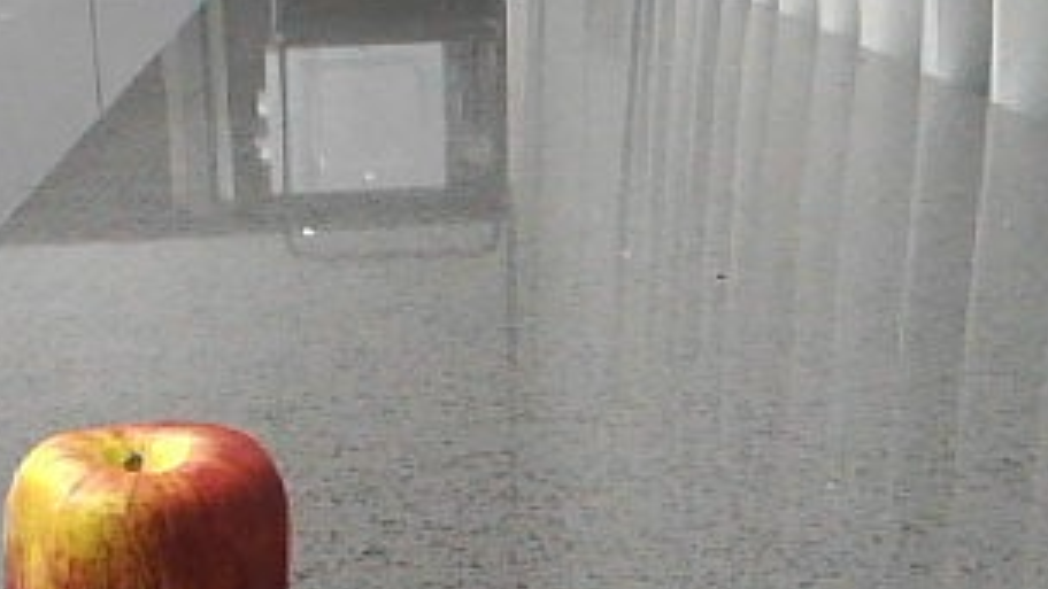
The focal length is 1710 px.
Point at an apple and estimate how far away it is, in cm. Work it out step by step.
Pixel: (149, 563)
Edges: (5, 571), (287, 571)
Apparent span = 287 - 5 = 282 px
Physical span: about 6.8 cm
Distance from the camera = focal length * physical span / apparent span = 1710 * 6.8 / 282 = 41.2 cm
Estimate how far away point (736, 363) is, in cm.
65.3
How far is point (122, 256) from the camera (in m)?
0.899
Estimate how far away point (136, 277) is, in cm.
84.8
